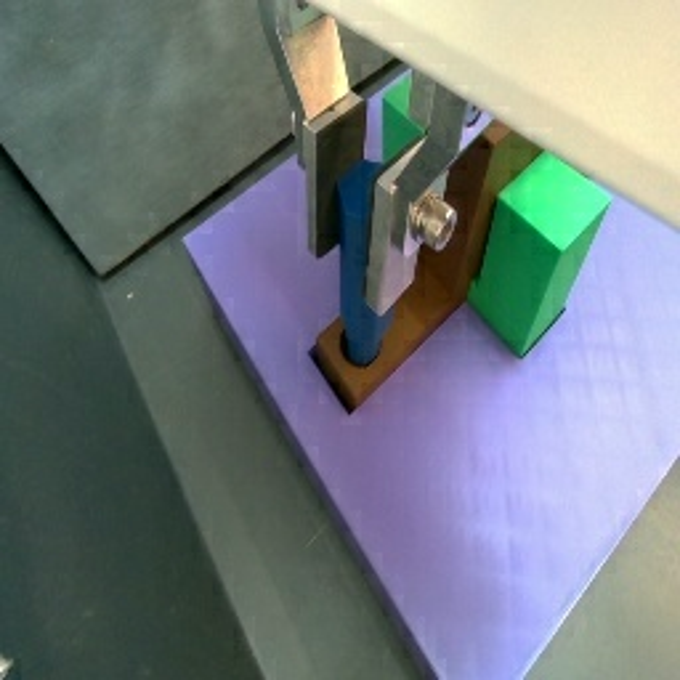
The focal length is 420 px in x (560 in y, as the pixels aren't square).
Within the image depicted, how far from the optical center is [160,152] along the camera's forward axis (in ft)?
1.032

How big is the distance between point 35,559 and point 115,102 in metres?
0.255

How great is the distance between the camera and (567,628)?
7.60 inches

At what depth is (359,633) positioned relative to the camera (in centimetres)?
19.9

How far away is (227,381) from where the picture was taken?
0.872ft

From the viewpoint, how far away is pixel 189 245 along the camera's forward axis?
0.244m

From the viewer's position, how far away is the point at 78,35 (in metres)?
0.287

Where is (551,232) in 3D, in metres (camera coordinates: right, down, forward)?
(0.081, -0.031, 0.152)

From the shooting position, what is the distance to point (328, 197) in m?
0.141

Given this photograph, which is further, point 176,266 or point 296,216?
point 176,266

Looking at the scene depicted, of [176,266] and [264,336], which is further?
[176,266]

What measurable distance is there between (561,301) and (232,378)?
0.188m

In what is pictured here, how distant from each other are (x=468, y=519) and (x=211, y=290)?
0.156 metres

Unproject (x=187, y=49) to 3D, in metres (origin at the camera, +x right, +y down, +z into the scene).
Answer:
(-0.110, -0.168, 0.314)

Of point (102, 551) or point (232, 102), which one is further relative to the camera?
point (232, 102)

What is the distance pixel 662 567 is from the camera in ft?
0.656

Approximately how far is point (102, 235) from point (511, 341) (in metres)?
0.283

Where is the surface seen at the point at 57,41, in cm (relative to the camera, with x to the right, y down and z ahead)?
(-18.8, -15.5, 28.2)

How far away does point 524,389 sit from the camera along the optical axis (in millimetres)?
187

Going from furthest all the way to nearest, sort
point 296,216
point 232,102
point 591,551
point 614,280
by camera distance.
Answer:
point 232,102 > point 296,216 > point 614,280 > point 591,551

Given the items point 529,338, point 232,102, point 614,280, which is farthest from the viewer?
point 232,102

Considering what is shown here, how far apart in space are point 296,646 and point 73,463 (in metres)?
0.120

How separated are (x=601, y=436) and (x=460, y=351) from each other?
64mm
